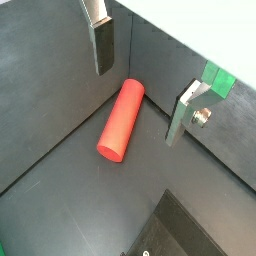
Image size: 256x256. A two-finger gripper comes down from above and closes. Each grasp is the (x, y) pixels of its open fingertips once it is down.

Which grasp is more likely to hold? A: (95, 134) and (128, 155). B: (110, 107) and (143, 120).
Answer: B

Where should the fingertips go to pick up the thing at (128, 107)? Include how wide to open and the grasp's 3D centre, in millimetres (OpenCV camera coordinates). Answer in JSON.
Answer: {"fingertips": [[108, 114], [139, 126]], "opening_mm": 72, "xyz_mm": [-3, -14, 349]}

